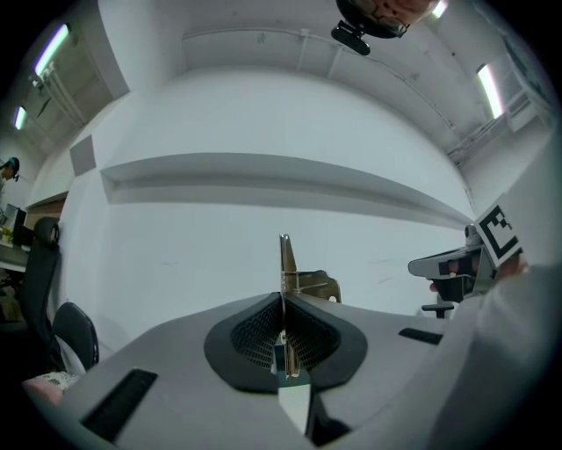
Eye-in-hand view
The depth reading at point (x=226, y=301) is 45.3 cm.
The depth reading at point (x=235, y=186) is 60.3 cm.
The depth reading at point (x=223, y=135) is 49.2 cm.
